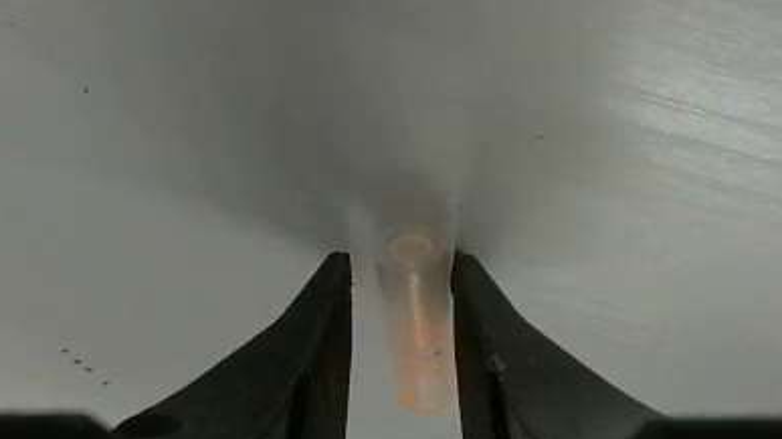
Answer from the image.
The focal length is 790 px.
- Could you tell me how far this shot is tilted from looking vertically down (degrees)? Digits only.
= 38
